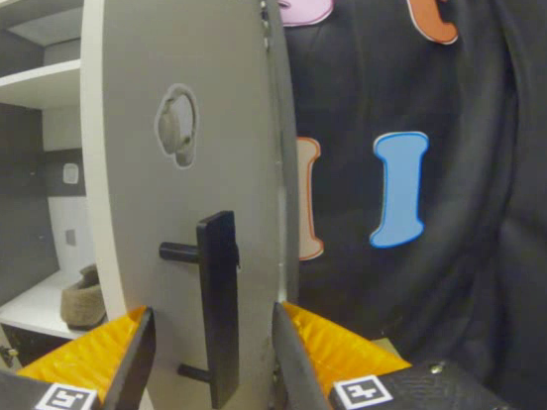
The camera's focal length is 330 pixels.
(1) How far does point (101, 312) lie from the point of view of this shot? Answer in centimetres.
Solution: ~40.2 centimetres
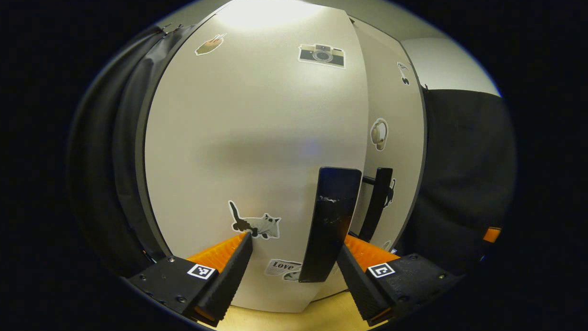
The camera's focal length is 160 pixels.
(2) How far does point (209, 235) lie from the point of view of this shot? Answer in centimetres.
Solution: ~12.5 centimetres
